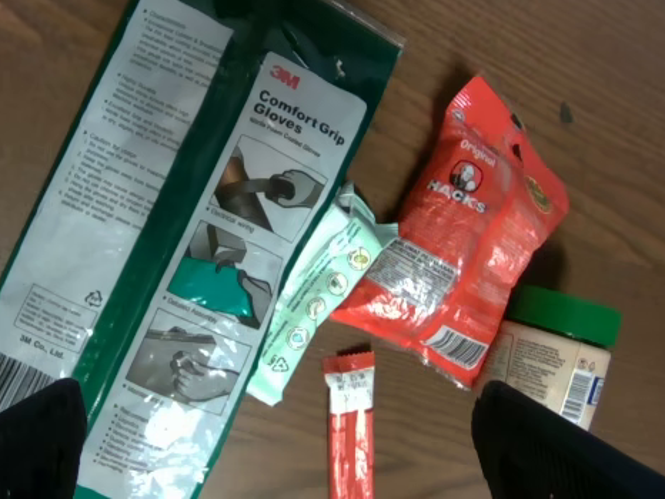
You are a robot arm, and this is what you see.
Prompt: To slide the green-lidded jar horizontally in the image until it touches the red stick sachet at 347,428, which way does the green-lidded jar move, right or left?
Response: left

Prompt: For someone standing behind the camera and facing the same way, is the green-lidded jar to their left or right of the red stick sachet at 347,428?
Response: right

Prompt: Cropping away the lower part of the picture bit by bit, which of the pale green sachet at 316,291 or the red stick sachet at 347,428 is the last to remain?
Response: the pale green sachet

